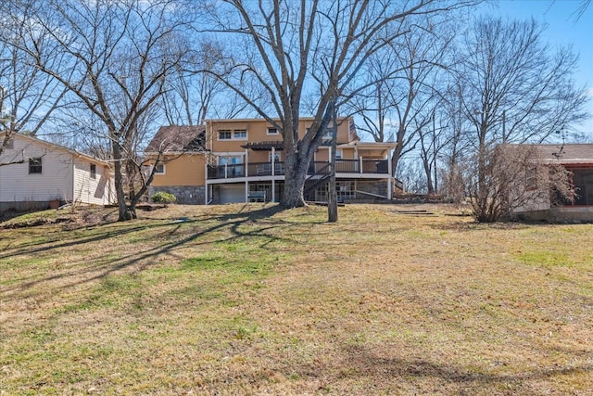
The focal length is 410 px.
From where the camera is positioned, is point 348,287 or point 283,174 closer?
point 348,287

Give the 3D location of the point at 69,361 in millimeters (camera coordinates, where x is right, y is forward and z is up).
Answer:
(-2160, 3855, -1549)

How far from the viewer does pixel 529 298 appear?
518cm

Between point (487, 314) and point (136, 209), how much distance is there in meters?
15.1

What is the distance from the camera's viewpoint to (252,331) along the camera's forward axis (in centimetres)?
443

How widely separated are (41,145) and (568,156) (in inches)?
944

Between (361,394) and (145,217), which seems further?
(145,217)

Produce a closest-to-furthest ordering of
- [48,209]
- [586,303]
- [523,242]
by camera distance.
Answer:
[586,303] → [523,242] → [48,209]

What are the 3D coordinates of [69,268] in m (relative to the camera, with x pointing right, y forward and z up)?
(-4.34, 7.78, -1.35)

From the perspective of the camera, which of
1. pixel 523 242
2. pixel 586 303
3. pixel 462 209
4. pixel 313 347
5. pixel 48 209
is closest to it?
pixel 313 347

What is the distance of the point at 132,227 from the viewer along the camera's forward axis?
12.6 m

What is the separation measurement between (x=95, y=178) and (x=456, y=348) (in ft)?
76.8

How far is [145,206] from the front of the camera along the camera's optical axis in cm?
1714

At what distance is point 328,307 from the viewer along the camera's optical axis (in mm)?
5090

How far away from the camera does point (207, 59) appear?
13.9 m

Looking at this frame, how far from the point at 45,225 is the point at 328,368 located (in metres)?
14.9

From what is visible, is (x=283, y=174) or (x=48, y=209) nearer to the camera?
(x=48, y=209)

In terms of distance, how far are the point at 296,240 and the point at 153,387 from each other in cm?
669

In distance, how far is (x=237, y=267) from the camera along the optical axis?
7.35 metres

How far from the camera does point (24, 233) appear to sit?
13.5 meters

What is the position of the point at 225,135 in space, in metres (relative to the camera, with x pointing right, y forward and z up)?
(-4.91, 28.09, 4.30)

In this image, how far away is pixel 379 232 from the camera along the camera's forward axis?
11047 millimetres

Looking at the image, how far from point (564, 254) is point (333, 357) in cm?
618
